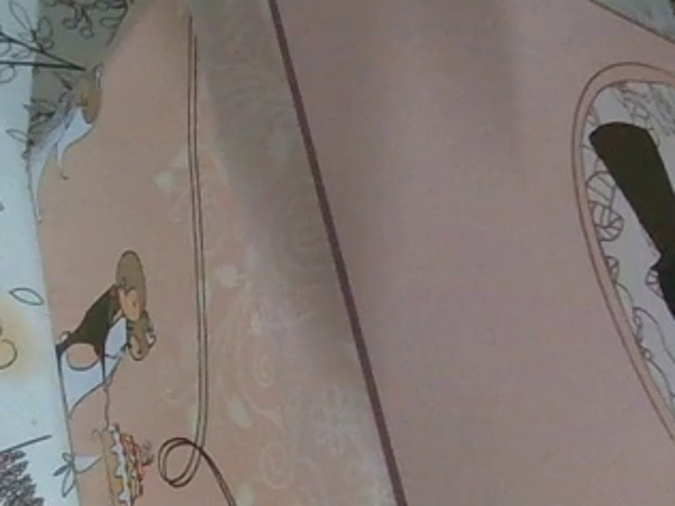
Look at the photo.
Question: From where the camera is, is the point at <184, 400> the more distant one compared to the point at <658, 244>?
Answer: no

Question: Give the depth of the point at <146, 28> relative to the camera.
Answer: Its depth is about 14.2 cm.

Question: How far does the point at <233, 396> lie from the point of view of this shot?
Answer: The depth is 11.6 cm.

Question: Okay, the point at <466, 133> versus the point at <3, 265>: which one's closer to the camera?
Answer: Closer: the point at <466, 133>

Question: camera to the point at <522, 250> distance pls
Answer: Depth: 12.8 cm.

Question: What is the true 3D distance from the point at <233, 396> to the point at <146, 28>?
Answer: Straight line: 6.5 cm.

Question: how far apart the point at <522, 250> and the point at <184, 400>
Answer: Roughly 5.6 cm.

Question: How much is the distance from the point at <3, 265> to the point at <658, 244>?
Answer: About 12.9 cm, straight-line.

